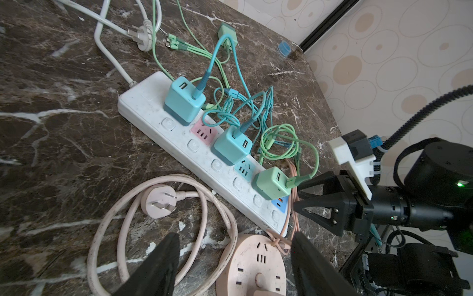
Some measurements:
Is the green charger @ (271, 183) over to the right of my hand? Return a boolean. true
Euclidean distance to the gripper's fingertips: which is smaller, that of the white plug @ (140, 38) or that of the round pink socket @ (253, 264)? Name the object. the round pink socket
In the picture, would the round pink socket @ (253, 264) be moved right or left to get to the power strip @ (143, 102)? left
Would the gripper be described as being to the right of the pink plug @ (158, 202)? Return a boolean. true
